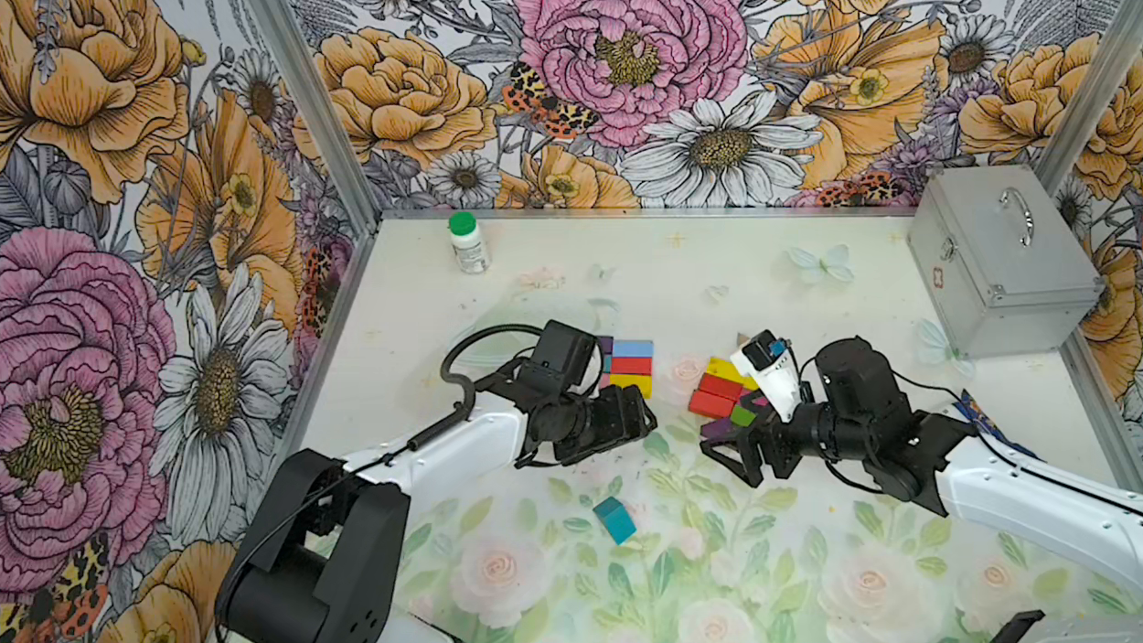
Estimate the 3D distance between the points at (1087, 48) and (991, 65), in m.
0.14
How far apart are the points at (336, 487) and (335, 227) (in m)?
0.82
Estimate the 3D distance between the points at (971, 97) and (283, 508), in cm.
106.6
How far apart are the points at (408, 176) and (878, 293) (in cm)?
83.1
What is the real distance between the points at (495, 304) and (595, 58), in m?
0.41
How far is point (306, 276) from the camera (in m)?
1.08
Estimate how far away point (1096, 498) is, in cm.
50.7
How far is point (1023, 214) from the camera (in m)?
0.96
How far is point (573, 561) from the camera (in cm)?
85.9
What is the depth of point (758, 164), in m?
1.21
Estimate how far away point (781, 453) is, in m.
0.73
